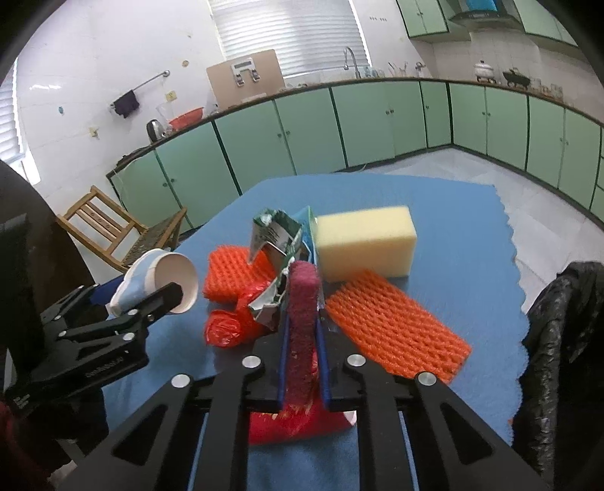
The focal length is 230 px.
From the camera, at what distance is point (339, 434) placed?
0.439 ft

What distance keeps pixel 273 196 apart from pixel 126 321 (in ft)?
1.41

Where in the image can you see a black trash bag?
[563,340]

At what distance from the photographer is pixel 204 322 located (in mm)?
259

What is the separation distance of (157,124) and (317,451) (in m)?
2.13

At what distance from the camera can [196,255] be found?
390 mm

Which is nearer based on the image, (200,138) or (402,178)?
(402,178)

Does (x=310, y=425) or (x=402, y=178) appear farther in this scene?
(x=402, y=178)

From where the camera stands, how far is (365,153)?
1.76 metres

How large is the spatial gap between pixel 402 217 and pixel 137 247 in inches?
43.35

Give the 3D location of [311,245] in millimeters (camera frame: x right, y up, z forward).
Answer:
(8, 10, 202)

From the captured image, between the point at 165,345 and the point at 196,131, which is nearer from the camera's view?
the point at 165,345

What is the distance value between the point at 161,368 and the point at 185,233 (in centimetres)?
169.2

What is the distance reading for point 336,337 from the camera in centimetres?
9.2

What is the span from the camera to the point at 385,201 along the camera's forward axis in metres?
0.36

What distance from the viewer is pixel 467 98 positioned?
1.41m

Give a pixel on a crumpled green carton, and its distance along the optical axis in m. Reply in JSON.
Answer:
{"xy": [278, 242], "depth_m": 0.215}

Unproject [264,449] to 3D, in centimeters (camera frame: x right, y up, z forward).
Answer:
(-3.0, -15.1, 13.4)

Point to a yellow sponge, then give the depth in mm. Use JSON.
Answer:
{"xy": [364, 242], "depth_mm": 193}

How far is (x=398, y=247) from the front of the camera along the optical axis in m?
0.19
